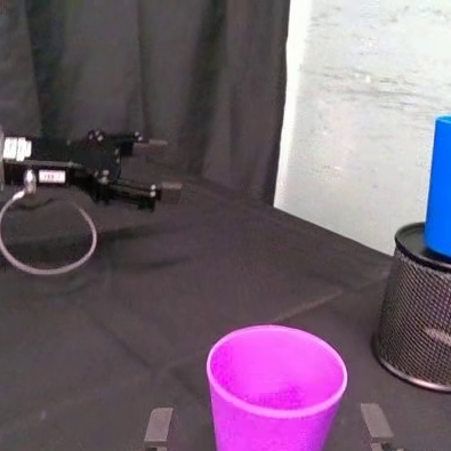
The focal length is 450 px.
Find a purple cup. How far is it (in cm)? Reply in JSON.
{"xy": [276, 379], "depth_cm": 24.6}
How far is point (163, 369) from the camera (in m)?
0.33
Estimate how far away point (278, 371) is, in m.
0.24
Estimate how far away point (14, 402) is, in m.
0.29
